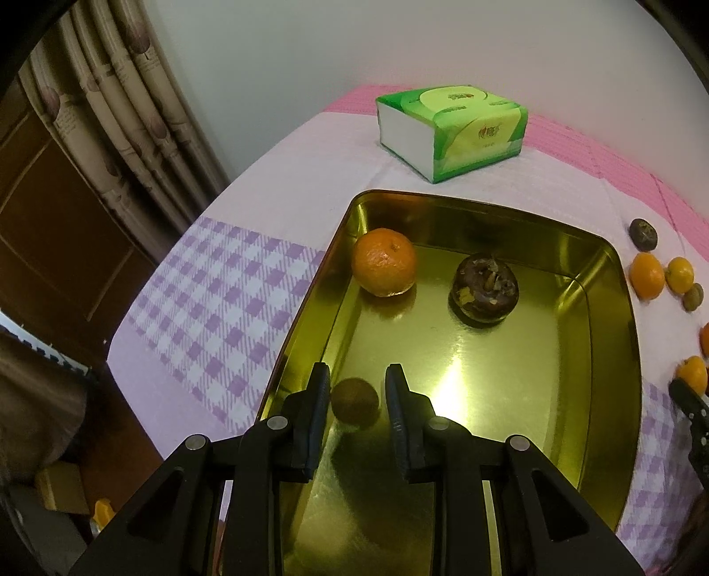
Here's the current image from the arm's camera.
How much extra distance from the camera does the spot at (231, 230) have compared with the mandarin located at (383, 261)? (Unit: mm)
88 millimetres
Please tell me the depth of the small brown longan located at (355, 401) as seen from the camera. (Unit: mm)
145 millimetres
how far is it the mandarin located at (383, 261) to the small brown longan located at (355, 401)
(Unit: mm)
80 millimetres
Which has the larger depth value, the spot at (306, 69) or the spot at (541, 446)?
The spot at (306, 69)
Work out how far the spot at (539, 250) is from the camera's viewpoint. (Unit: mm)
149 millimetres
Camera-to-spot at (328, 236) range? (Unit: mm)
210 millimetres
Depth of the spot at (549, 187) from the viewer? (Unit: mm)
208 millimetres
